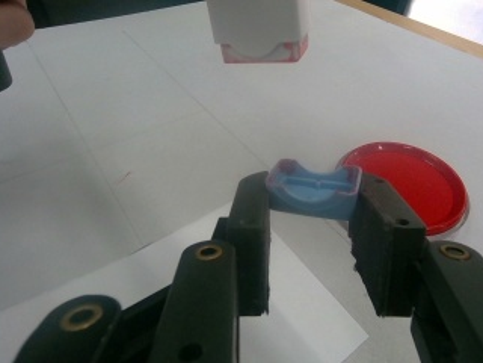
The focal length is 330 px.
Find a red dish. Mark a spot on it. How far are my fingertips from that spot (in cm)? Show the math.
Where the fingertips would meet: pixel (307, 200), depth ≈ 11.2 cm
Red dish: pixel (424, 180), depth ≈ 20.2 cm
Forward = object depth - fingertip depth = 20.2 - 11.2 = 9.0 cm
Right of the fingertips ≈ 8.0 cm
Down from the fingertips ≈ -0.7 cm
Distance = √(forward² + right² + down²) = √(9.0² + 8.0² + (-0.7)²) = 12.1 cm
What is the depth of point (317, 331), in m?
0.15
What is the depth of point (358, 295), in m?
0.16
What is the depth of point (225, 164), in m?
0.23
